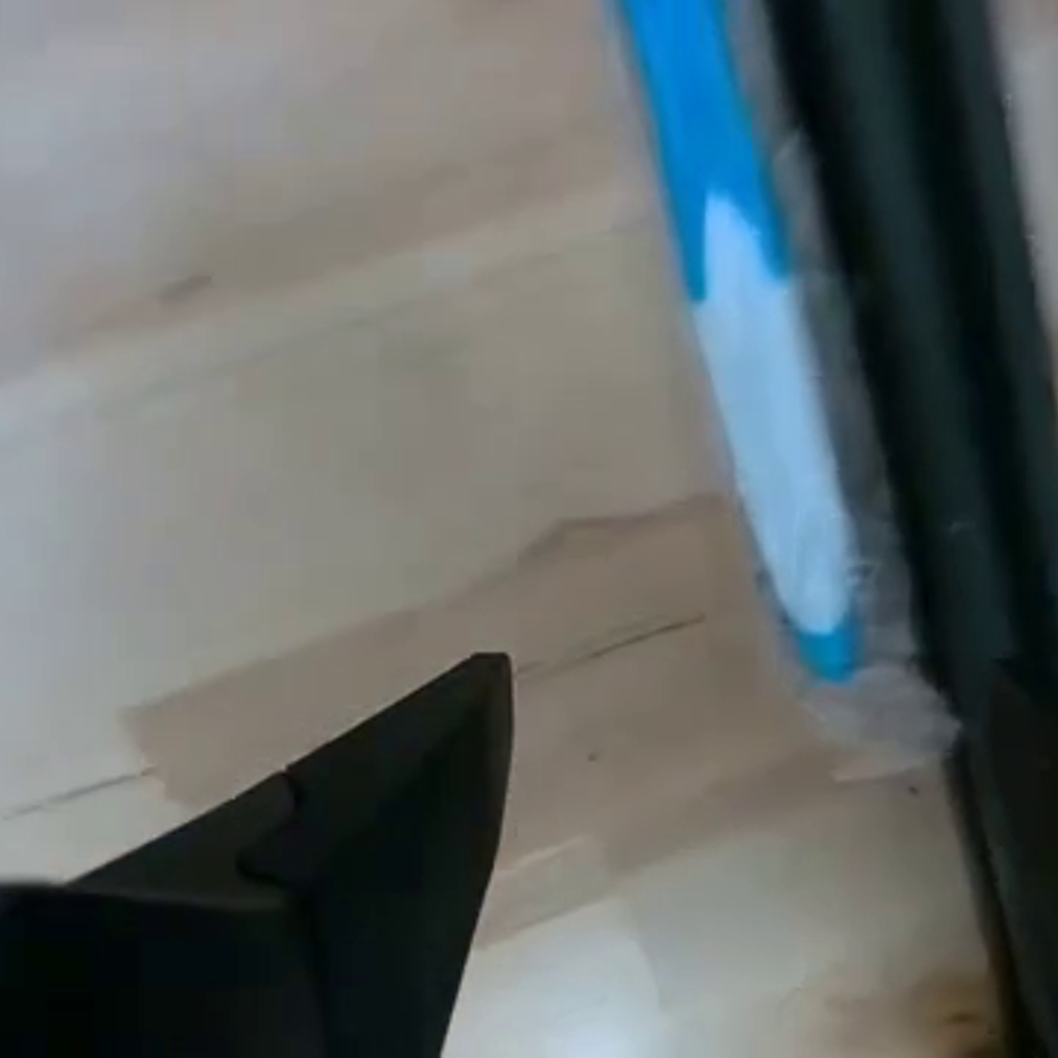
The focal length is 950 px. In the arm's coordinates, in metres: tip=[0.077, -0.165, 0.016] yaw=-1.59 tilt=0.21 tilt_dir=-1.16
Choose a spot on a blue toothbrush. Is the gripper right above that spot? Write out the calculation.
Blue toothbrush: pixel (733, 327)
Spot straight below the gripper: (702, 617)
Gap right in the picture ~ 0.001 m
Gap up in the picture ~ 0.040 m
Picture right, in the arm's axes = (cos(yaw), sin(yaw)) = (cos(-1.59), sin(-1.59)) = (-0.019, -1.000)
Picture up, in the arm's axes = (-sin(yaw), cos(yaw)) = (1.000, -0.019)
Move = gap right * picture right + gap up * picture up = 0.001 * (-0.019, -1.000) + 0.040 * (1.000, -0.019) = (0.040, -0.002) m
New position = tip + move = (0.077, -0.165) + (0.040, -0.002) = (0.117, -0.167) m
Length of the move = sqrt(0.040**2 + (-0.002)**2) = 0.040 m
Lined up (within 0.02 m)? 0.040 >= 0.02, so no
